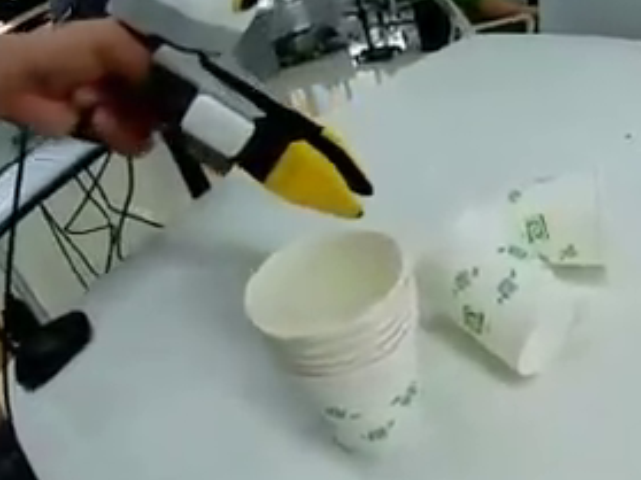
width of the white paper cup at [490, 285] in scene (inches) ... 2.3
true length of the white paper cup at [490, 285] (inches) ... 3.5
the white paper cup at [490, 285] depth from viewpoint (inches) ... 10.2
